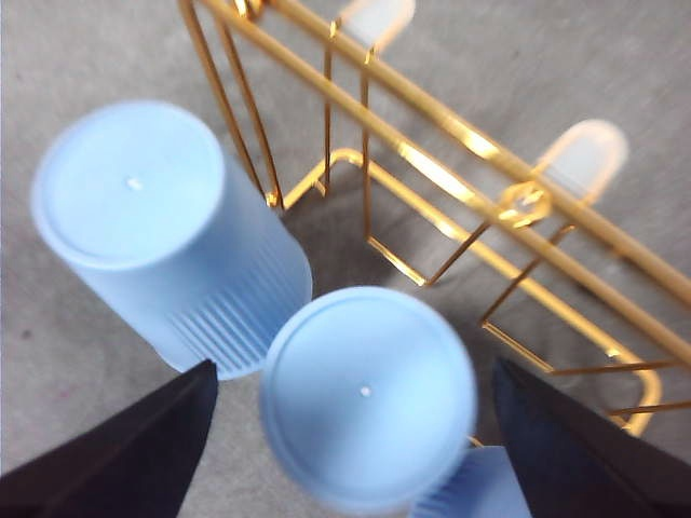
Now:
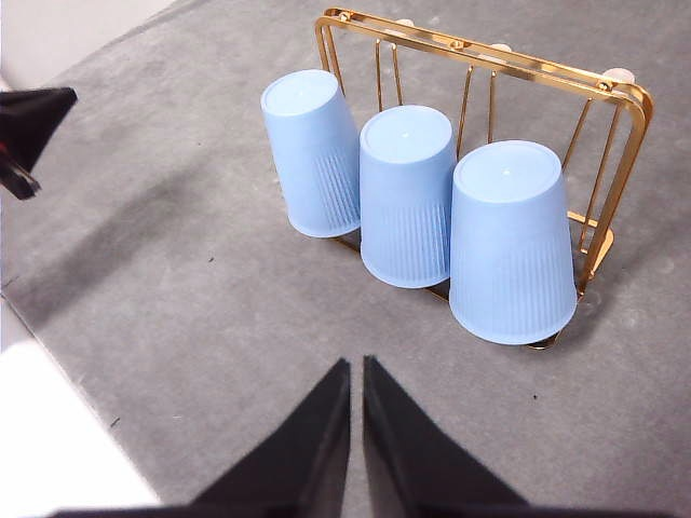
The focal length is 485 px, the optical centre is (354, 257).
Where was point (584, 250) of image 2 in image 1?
[614, 417]
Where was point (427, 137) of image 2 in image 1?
[414, 422]
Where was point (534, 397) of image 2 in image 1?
out of view
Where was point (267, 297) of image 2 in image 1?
hidden
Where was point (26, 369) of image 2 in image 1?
out of view
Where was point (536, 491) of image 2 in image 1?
out of view
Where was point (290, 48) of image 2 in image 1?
out of view
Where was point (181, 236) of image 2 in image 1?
out of view
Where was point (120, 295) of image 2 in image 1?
out of view
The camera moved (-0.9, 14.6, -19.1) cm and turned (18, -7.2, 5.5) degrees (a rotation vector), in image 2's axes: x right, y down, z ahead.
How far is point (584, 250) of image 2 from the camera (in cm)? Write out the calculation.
Match in image 1: (614, 417)
Lens distortion: small
Corrected for the turn = (614, 417) rotated by (-18, 7.2, -5.5) degrees = (783, 600)
Disparity in y = 600 - 250 = 350 px
Pixels from centre = 600 - 257 = 343 px
Depth = (focal length · move down - pixels from centre · move ahead) / disparity = (485 · 14.6 - 343 · (-19.1)) / 350 = (7081 - (-6551.3)) / 350 = 13632.3 / 350 = 38.9 cm
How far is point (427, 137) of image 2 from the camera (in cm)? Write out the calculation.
Match in image 1: (414, 422)
Lens distortion: small
Corrected for the turn = (414, 422) rotated by (-18, 7.2, -5.5) degrees = (522, 616)
Disparity in y = 616 - 137 = 479 px
Pixels from centre = 616 - 257 = 359 px
Depth = (focal length · move down - pixels from centre · move ahead) / disparity = (485 · 14.6 - 359 · (-19.1)) / 479 = (7081 - (-6856.9)) / 479 = 13937.9 / 479 = 29.1 cm
